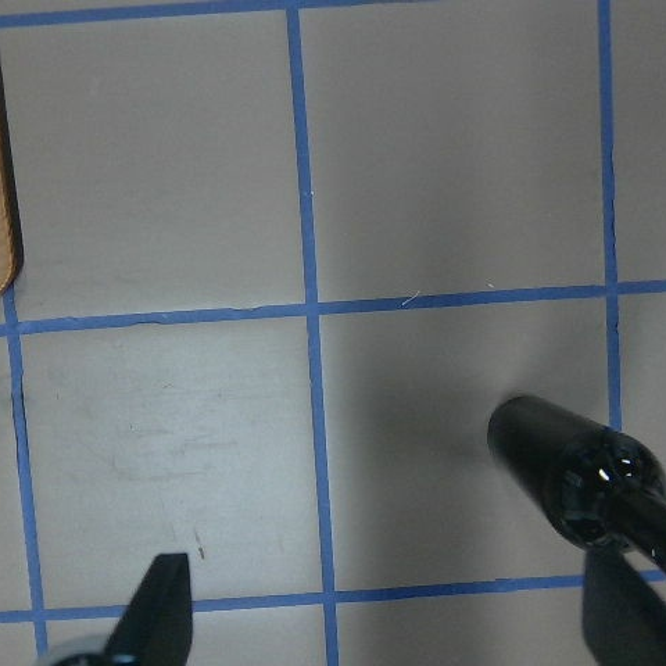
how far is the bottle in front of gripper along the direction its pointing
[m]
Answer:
0.185
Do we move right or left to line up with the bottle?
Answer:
right
